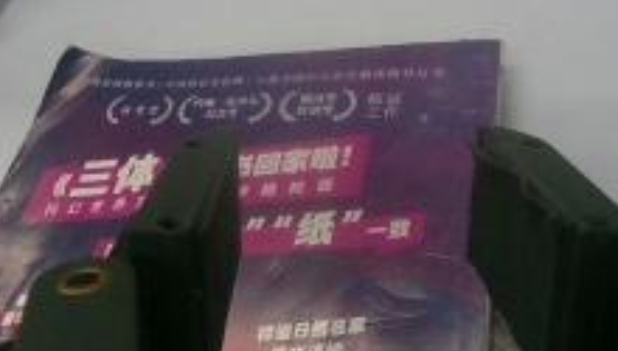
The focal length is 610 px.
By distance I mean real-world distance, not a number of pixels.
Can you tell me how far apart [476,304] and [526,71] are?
0.093m

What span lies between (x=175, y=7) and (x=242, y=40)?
2.11 inches

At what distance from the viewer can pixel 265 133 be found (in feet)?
0.717

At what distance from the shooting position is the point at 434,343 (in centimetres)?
16.2

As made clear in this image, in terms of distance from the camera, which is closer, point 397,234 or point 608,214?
point 608,214

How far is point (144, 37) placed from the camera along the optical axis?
29.5cm

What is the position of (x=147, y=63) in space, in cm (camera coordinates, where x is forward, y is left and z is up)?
(26.0, 7.0, 4.9)

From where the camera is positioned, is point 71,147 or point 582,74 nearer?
point 582,74

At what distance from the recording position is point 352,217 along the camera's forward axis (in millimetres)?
190

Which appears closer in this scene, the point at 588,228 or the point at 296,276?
the point at 588,228

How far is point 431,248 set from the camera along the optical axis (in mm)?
176

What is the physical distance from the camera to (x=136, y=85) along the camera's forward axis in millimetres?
254

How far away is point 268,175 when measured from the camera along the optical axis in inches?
8.20

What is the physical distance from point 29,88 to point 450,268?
0.232 m

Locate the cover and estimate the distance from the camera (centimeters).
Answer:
(299, 161), 20.7 centimeters

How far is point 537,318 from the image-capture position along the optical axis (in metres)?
0.079

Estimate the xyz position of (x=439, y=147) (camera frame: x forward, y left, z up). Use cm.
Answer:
(19.4, -4.1, 0.9)

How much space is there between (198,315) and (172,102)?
0.584ft
